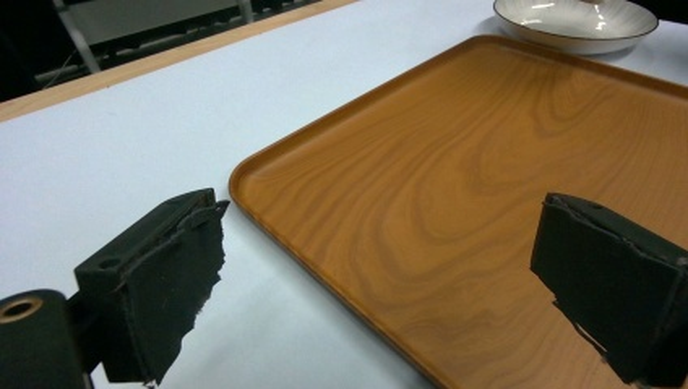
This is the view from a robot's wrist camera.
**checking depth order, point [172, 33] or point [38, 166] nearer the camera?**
point [38, 166]

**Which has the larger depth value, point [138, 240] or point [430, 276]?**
point [430, 276]

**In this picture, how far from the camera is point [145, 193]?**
~25.9 centimetres

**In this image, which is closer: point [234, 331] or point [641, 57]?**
point [234, 331]

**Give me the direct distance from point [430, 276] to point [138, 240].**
~16.5 centimetres

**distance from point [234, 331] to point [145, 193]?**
~13.8 centimetres

